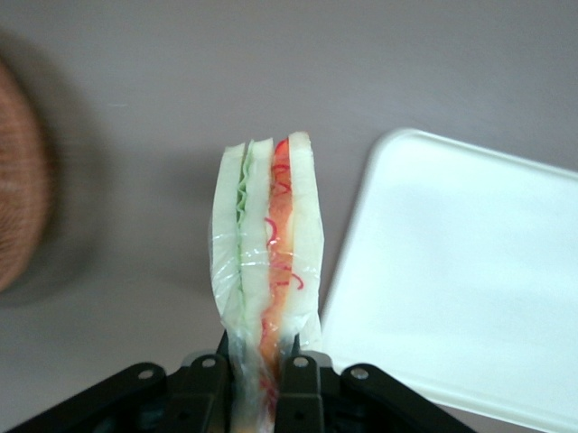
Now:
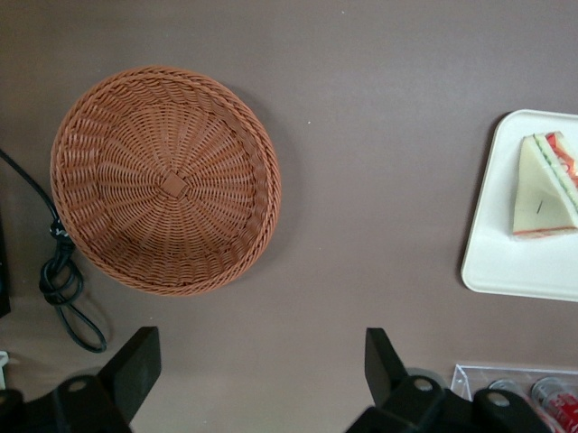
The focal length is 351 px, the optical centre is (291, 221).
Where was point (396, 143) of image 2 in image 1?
hidden
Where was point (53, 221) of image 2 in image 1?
out of view
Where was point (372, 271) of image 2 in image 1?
[199, 320]
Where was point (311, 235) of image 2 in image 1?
[118, 259]
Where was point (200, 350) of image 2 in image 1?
out of view
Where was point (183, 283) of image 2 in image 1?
out of view
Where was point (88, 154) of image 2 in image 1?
out of view
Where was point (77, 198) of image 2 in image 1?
out of view
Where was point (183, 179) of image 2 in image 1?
out of view
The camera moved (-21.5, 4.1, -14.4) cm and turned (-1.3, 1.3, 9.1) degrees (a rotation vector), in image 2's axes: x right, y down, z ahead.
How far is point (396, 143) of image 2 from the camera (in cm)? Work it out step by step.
In image 1: hidden, so can't triangulate
Depth by eye ≈ 48.5 cm
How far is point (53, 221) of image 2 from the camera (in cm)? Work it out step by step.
In image 1: out of view, so can't triangulate
Depth by eye ≈ 48.9 cm
